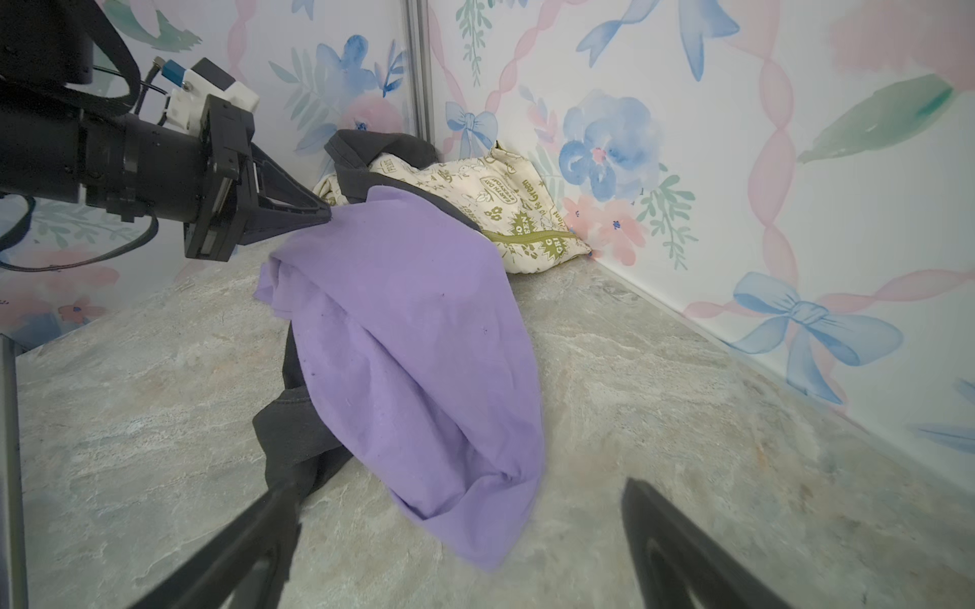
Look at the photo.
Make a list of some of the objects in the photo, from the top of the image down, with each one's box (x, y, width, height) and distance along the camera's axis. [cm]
1. dark gray cloth: [325, 129, 155, 103], 50.7 cm
2. cream floral patterned cloth: [314, 146, 277, 127], 55.7 cm

